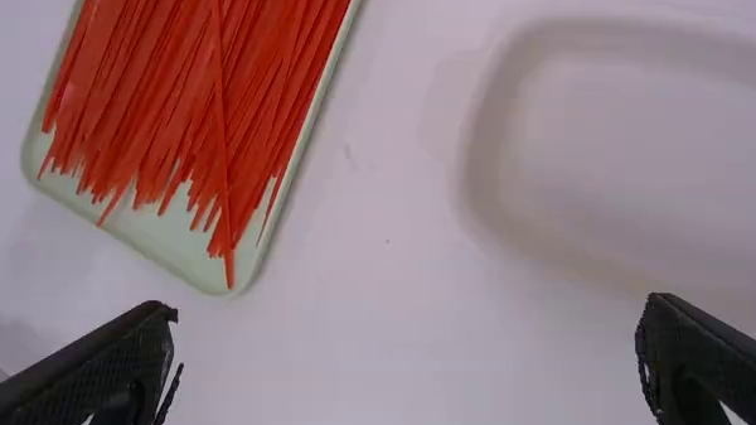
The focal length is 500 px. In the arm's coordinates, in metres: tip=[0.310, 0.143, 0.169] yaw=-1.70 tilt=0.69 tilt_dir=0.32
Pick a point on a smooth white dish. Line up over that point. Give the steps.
Smooth white dish: pixel (485, 153)
Going straight down, the gripper lands at: (529, 256)
Offset right in the picture: about -0.021 m
Offset up in the picture: about 0.058 m
Picture right, in the arm's axes = (cos(yaw), sin(yaw)) = (cos(-1.70), sin(-1.70)) = (-0.129, -0.992)
Picture up, in the arm's axes = (-sin(yaw), cos(yaw)) = (0.992, -0.129)
Move = offset right * picture right + offset up * picture up = -0.021 * (-0.129, -0.992) + 0.058 * (0.992, -0.129) = (0.060, 0.013) m
New position = tip + move = (0.310, 0.143) + (0.060, 0.013) = (0.370, 0.156) m
Distance to move = sqrt(0.060^2 + 0.013^2) = 0.061 m
Lined up before moving (within 0.02 m)? 0.061 >= 0.02, so no
